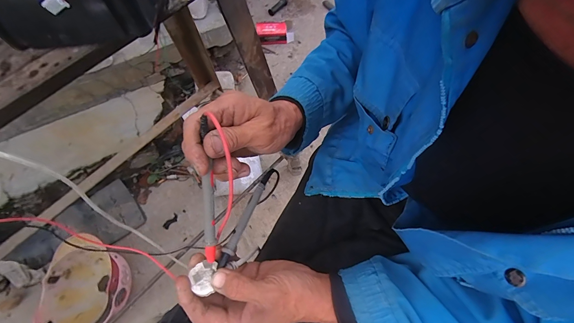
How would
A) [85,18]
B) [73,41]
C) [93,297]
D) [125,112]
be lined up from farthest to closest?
1. [125,112]
2. [93,297]
3. [73,41]
4. [85,18]

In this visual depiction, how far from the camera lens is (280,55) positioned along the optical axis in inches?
55.81

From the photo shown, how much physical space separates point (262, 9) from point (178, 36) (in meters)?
0.95

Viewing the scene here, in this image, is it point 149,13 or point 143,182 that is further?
point 143,182

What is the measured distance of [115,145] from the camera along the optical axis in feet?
3.39

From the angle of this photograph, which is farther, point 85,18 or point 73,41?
point 73,41

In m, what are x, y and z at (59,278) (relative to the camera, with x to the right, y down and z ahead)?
(-0.690, 0.354, 0.864)

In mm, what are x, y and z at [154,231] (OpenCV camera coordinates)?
(-471, 250, 1015)

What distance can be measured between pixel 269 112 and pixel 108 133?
978 millimetres

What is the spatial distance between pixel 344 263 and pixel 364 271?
0.185 ft

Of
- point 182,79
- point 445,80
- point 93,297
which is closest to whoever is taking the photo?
point 445,80

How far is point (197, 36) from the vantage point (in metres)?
0.87

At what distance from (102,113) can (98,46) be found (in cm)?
80.9

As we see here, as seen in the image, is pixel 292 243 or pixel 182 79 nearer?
pixel 292 243

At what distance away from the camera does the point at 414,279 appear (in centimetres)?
32.5

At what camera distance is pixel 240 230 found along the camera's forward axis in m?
0.32

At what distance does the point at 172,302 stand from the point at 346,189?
2.757ft

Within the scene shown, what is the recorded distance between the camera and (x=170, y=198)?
3.497 feet

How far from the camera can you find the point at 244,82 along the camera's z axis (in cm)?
131.8

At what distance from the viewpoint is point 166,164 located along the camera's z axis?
1.10 meters

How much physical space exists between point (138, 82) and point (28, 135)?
41.1 cm

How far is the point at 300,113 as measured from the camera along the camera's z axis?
13.42 inches

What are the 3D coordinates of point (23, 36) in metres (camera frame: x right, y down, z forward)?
(-0.357, -0.170, 0.388)
